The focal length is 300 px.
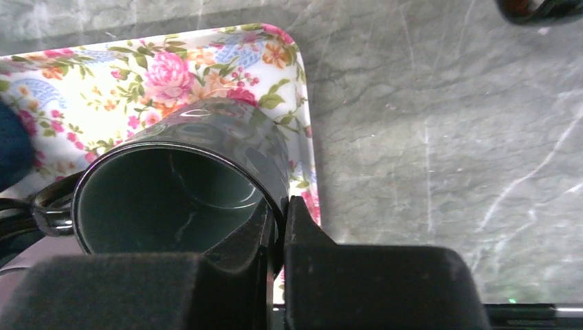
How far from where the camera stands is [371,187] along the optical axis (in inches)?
8.31

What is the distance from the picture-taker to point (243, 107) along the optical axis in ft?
0.577

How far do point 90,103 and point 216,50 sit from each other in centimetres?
10.1

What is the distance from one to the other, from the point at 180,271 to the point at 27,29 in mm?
242

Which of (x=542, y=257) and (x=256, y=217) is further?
(x=542, y=257)

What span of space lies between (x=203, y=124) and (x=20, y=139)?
178 millimetres

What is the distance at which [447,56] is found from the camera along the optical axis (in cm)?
16.7

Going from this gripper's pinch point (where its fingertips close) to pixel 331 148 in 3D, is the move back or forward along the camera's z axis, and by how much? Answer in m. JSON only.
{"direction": "forward", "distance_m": 0.052}

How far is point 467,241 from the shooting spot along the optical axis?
0.730 feet

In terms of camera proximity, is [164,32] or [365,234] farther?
[365,234]

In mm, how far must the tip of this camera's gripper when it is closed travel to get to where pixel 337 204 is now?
81

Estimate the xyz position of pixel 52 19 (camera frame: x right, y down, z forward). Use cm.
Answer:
(-15.2, -8.9, 18.3)

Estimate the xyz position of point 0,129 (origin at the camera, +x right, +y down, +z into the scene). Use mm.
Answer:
(-202, -23, 201)

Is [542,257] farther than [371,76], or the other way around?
[542,257]

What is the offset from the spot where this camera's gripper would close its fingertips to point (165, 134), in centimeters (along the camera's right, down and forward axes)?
(-4.5, -3.0, -3.5)

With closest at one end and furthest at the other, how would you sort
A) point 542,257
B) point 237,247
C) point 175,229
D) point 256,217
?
point 237,247 → point 256,217 → point 175,229 → point 542,257

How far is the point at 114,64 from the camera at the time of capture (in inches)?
7.44

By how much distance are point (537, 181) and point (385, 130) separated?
10.8cm

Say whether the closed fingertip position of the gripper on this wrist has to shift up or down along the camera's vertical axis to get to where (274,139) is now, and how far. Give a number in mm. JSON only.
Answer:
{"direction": "up", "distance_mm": 32}

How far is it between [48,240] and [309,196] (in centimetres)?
16.2

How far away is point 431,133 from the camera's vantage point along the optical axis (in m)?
0.188

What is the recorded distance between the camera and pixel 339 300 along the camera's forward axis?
3.1 cm

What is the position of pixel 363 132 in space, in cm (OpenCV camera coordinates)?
(4.3, -2.0, 19.3)

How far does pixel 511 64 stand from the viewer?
165mm

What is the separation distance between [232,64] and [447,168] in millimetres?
154

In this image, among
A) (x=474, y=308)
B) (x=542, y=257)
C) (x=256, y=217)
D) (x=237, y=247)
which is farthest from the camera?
(x=542, y=257)

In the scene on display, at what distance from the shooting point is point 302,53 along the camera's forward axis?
17.5 cm
